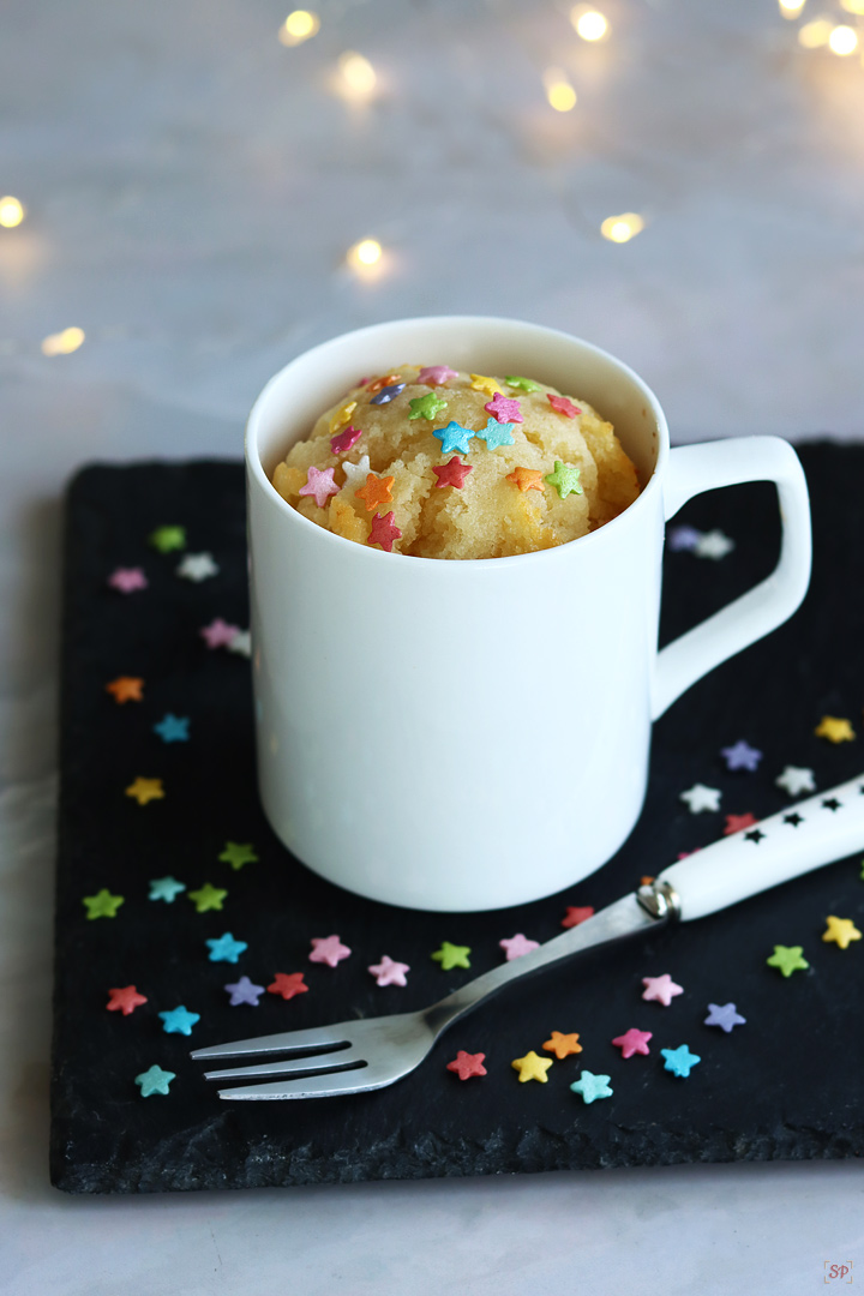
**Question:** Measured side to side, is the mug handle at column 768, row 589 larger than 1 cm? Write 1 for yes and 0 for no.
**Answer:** 1

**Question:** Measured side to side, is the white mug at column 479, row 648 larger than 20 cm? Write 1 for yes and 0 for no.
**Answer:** 0

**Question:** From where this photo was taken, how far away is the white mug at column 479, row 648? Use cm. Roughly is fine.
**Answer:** 42 cm

